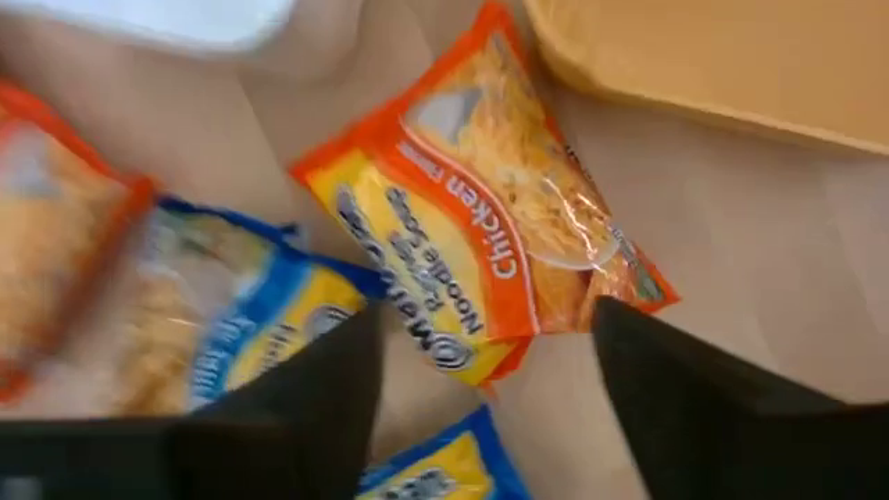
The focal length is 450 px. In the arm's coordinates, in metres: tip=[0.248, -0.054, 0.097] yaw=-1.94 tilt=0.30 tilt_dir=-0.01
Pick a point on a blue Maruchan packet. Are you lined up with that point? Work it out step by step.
Blue Maruchan packet: pixel (454, 467)
Where the gripper would land: (491, 289)
Gap right in the picture ~ -0.015 m
Gap up in the picture ~ -0.087 m
Picture right, in the arm's axes = (cos(yaw), sin(yaw)) = (cos(-1.94), sin(-1.94)) = (-0.361, -0.933)
Picture up, in the arm's axes = (-sin(yaw), cos(yaw)) = (0.933, -0.361)
Move = gap right * picture right + gap up * picture up = -0.015 * (-0.361, -0.933) + (-0.087) * (0.933, -0.361) = (-0.076, 0.045) m
Target = tip + move = (0.248, -0.054) + (-0.076, 0.045) = (0.172, -0.009) m
Length of the move = sqrt((-0.076)**2 + 0.045**2) = 0.088 m
Lined up (within 0.02 m)? 0.088 >= 0.02, so no
